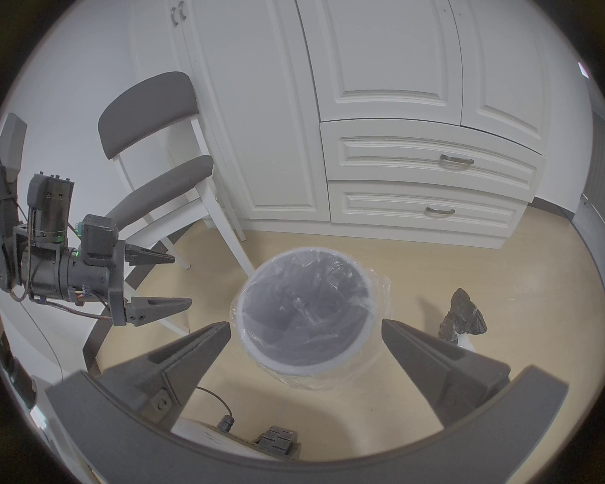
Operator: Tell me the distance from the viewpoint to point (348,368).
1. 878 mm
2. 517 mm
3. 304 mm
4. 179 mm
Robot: 4
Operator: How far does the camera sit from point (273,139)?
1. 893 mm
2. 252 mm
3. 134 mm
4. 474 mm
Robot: 4
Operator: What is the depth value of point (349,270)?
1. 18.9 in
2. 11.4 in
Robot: 2
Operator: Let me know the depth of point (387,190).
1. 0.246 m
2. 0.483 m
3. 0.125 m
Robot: 2
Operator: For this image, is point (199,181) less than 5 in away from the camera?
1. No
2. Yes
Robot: 1
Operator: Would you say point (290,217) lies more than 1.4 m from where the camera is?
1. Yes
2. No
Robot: 2
